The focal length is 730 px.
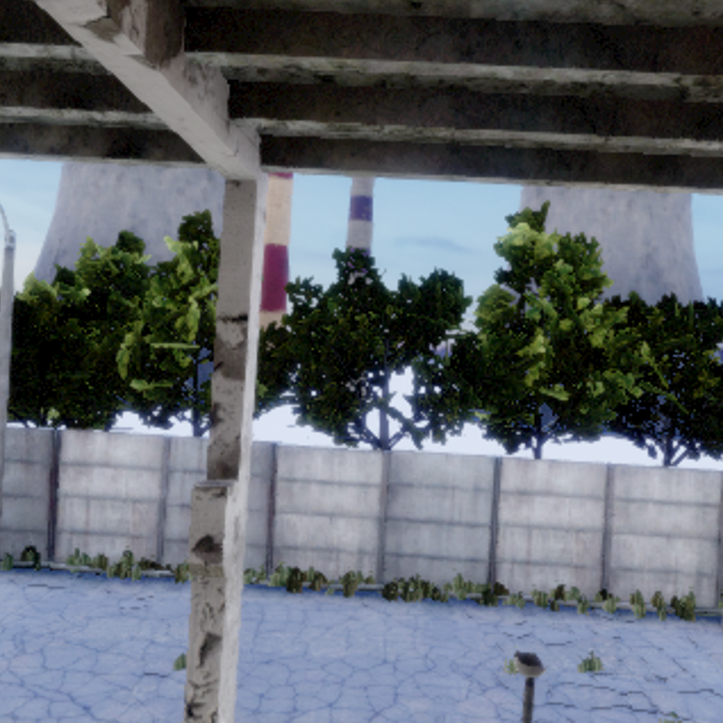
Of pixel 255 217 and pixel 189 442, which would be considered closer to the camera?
pixel 255 217

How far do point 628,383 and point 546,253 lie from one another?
5.10m

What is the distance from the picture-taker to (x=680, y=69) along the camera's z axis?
4.34 meters

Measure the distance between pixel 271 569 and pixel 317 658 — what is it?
17.7 feet

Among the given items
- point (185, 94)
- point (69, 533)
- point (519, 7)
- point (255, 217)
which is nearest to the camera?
point (519, 7)

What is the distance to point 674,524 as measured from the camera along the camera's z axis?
19.0m

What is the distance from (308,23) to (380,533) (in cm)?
1655

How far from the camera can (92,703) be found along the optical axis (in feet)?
41.6

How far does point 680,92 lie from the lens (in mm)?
5153

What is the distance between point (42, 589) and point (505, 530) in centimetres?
1185

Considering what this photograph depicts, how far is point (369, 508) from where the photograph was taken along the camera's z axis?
19704mm

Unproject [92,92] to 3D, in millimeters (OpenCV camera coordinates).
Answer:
(-2049, -2073, 5737)

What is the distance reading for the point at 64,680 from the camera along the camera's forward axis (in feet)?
44.4

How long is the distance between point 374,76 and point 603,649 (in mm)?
14429

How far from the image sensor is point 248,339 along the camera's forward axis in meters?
6.70

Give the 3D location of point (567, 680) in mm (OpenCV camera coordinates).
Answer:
(4099, 6295, 14126)

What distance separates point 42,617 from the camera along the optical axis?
656 inches

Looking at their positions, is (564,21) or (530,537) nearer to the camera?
(564,21)

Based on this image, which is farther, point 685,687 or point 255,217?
point 685,687

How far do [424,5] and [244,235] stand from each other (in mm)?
2883

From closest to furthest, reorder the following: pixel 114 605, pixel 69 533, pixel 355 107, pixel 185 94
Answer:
pixel 185 94 → pixel 355 107 → pixel 114 605 → pixel 69 533

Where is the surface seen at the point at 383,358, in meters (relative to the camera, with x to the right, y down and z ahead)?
(0.81, -0.11, 24.16)

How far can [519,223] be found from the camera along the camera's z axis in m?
22.5
